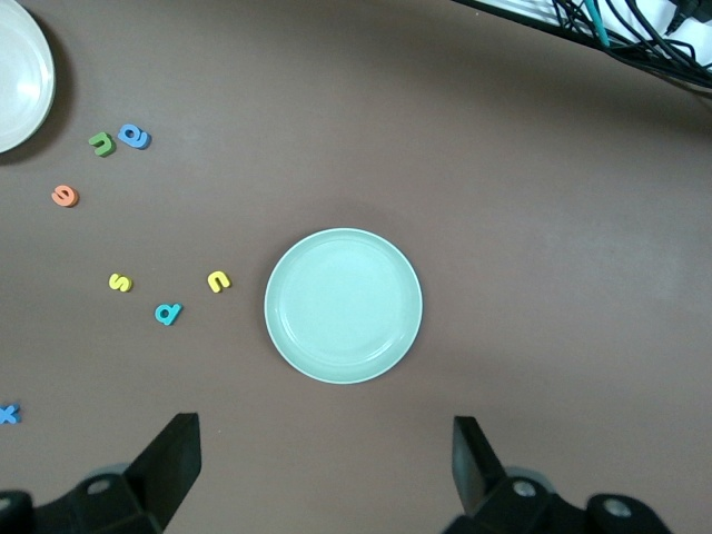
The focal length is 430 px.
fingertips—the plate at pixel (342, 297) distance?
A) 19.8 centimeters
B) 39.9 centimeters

B)

